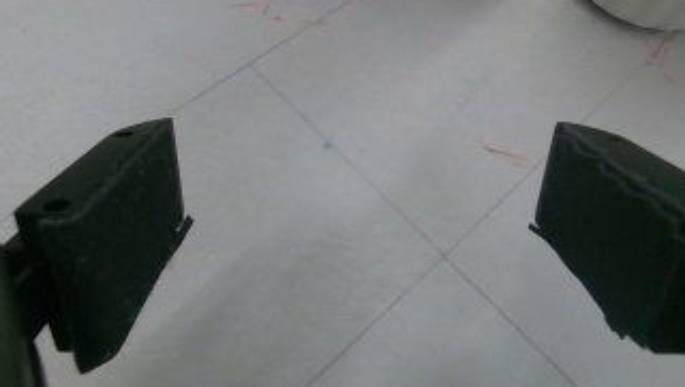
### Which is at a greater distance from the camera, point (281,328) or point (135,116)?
point (135,116)

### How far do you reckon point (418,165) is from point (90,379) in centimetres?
11.1 centimeters

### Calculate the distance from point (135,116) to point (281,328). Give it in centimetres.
8.5 centimeters

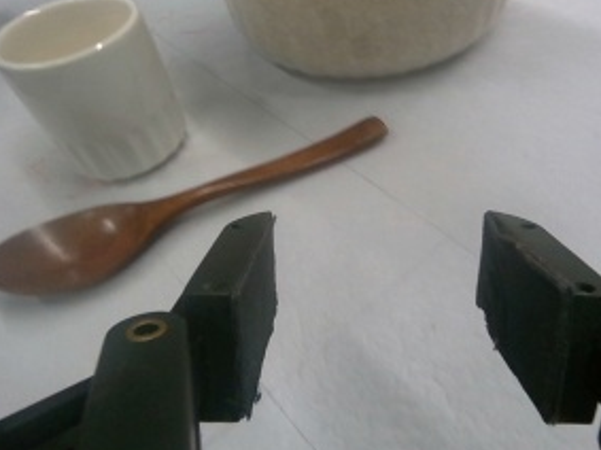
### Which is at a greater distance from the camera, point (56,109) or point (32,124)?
point (32,124)

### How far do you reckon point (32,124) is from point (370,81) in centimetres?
20.3 centimeters

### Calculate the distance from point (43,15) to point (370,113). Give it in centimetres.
16.1 centimeters

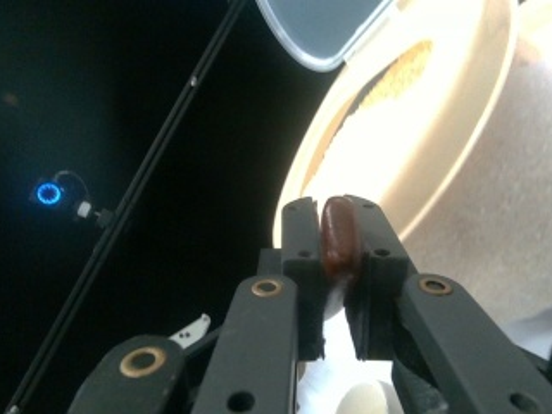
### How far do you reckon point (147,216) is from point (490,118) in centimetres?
113.4 centimeters

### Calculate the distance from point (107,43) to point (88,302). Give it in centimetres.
79.1 centimeters

